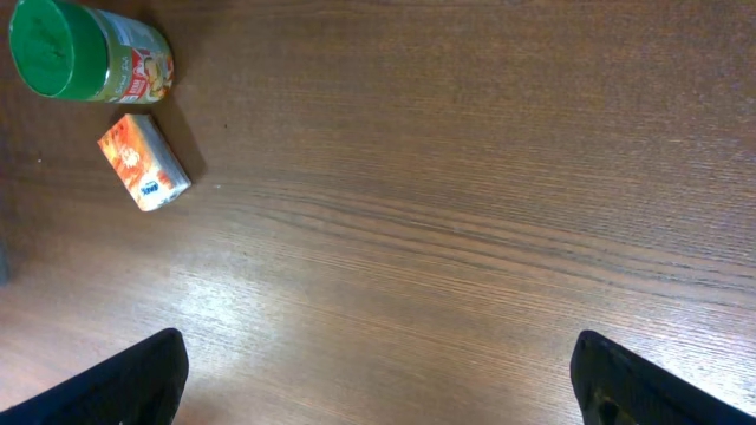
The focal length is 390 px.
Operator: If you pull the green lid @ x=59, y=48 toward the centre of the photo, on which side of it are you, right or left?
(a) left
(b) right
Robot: (b) right
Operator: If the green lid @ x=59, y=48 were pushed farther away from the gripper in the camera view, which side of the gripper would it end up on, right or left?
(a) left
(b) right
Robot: (a) left
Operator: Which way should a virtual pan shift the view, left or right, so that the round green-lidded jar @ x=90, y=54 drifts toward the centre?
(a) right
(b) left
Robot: (b) left
